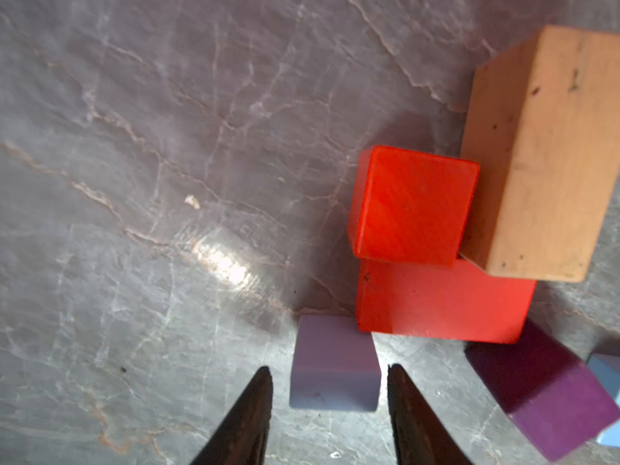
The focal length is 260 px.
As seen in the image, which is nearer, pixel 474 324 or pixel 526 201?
pixel 526 201

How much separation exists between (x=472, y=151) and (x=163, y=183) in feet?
0.357

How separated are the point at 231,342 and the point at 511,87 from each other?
12.9 centimetres

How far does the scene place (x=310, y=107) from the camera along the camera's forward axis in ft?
0.298

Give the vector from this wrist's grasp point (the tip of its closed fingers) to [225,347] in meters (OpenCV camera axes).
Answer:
(-0.044, -0.003, 0.021)

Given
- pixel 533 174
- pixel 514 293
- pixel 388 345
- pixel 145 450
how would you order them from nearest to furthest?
pixel 533 174 < pixel 514 293 < pixel 388 345 < pixel 145 450

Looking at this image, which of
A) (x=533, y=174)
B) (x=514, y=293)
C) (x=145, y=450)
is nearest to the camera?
(x=533, y=174)

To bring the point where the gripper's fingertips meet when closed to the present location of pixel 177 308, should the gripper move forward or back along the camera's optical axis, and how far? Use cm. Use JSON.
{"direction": "forward", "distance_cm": 1.8}

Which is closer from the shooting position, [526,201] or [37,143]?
[526,201]

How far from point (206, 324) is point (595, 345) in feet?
0.552

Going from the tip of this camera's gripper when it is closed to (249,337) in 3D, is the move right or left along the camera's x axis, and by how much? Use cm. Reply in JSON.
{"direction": "left", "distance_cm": 3.3}

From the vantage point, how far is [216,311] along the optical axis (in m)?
0.112

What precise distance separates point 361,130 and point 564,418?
112mm

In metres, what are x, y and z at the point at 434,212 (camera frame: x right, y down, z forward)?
(0.033, -0.005, 0.068)

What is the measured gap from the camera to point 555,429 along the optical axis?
81mm

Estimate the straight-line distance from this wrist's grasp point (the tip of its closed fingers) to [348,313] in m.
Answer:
0.024

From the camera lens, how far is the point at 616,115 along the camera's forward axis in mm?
59

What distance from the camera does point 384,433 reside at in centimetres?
12.2

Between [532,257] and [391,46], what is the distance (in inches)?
2.96

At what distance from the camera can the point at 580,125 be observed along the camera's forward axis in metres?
0.060

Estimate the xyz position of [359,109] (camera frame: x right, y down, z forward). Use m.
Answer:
(0.017, -0.040, 0.089)

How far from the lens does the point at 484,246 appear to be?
72 millimetres

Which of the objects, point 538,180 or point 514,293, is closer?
point 538,180

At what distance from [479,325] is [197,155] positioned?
11.7 cm

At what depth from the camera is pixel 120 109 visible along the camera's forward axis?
0.097 meters

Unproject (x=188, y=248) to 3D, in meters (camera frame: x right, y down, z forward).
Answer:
(-0.047, 0.006, 0.107)

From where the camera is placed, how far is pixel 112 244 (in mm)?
108
